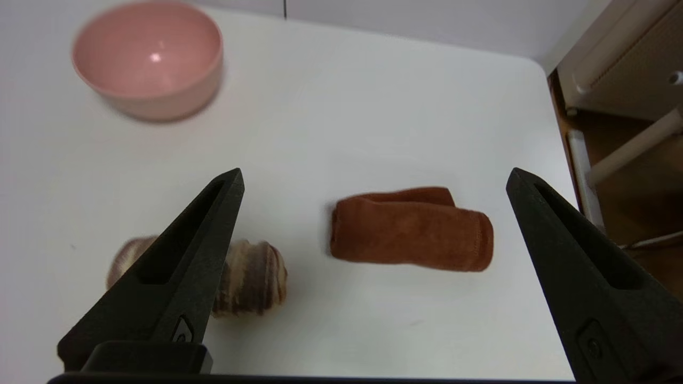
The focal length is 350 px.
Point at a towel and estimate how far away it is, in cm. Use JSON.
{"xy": [404, 227], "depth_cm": 32.1}
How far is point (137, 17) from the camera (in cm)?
40.0
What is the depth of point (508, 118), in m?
0.475
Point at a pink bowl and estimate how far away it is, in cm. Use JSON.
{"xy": [148, 47], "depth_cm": 42.5}
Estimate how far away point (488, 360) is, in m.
0.324
